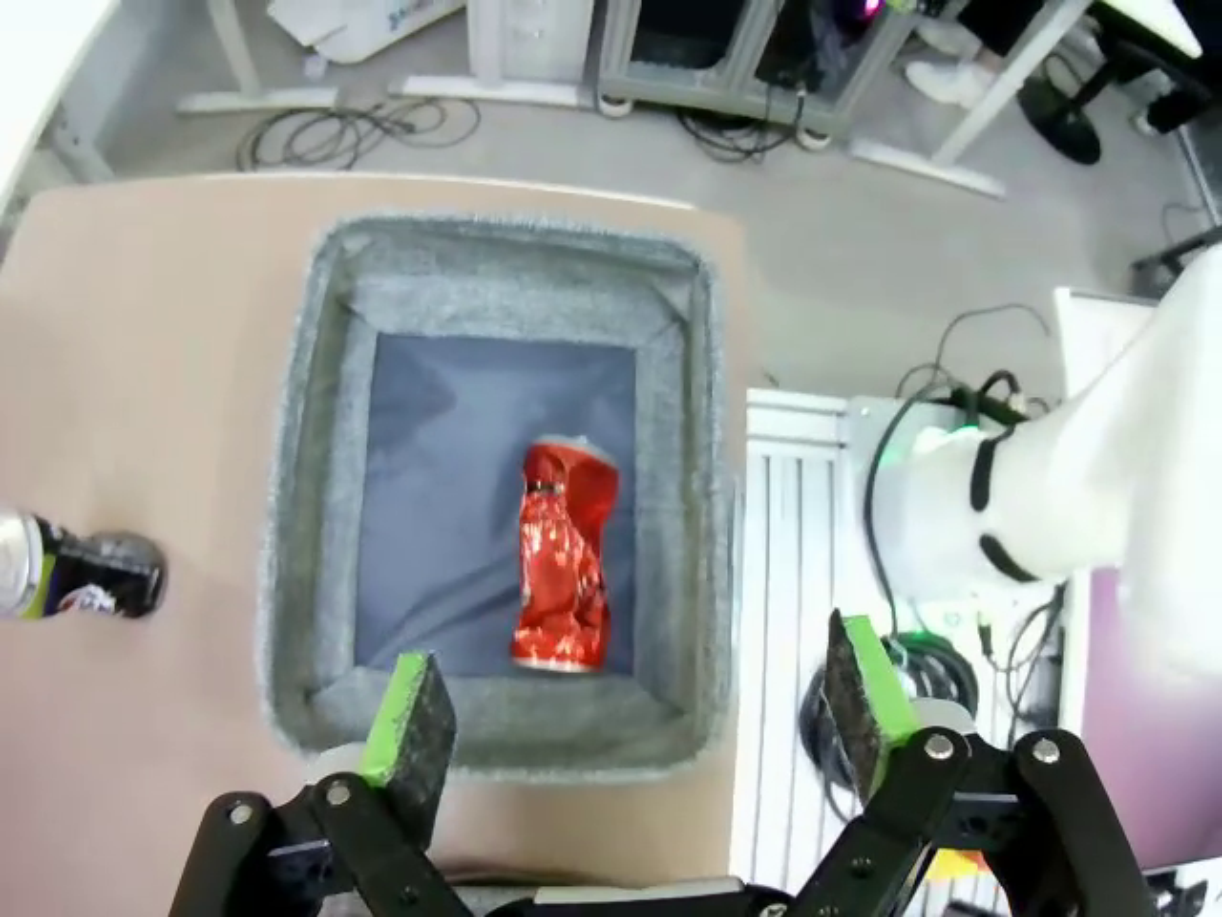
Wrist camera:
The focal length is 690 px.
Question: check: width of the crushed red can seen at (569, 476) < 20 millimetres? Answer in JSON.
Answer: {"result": false}

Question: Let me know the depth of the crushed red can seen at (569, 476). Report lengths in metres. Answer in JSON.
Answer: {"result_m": 0.363}

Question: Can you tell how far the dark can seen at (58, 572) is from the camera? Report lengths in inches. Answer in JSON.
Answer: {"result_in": 10.3}

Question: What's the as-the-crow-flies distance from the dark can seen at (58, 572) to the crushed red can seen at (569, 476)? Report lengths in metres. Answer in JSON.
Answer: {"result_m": 0.275}

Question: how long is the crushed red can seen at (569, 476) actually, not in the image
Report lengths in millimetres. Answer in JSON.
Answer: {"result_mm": 121}

